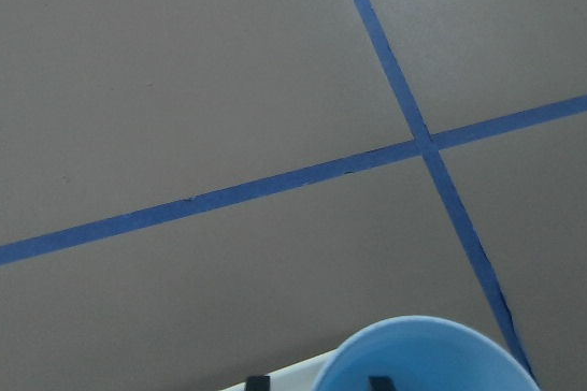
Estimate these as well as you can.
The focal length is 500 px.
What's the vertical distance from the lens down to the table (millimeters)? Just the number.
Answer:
251
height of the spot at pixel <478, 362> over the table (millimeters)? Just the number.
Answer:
42
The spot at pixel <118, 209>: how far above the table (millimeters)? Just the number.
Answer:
0
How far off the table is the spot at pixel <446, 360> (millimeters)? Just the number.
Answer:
37
